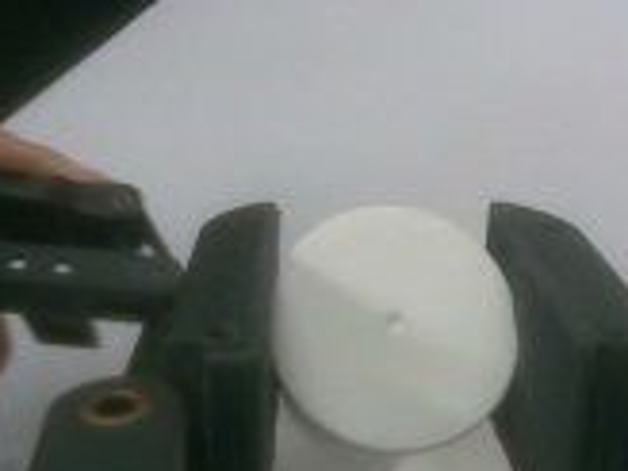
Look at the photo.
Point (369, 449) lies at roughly 3.4 inches from the camera.
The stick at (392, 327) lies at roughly 3.5 inches from the camera.
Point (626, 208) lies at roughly 9.1 inches from the camera.
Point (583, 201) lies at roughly 9.5 inches from the camera.
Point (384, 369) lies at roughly 3.5 inches from the camera.
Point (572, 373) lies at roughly 3.0 inches from the camera.
